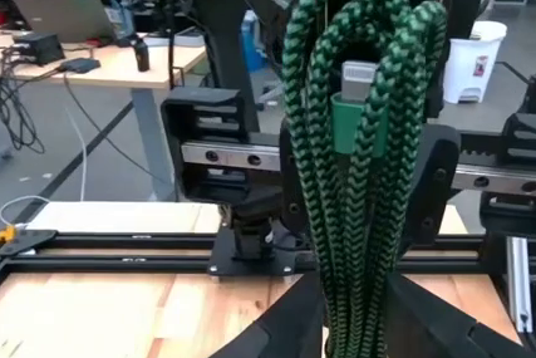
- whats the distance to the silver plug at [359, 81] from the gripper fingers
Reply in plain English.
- Straight-line range from the fingertips to the silver plug at [359, 81]: 54 millimeters.
